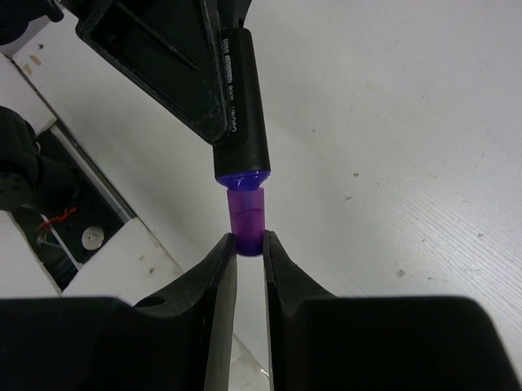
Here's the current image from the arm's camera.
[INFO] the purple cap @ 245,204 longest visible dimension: 2.9 centimeters
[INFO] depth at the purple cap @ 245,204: 14.3 centimeters
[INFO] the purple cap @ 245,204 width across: 1.5 centimeters
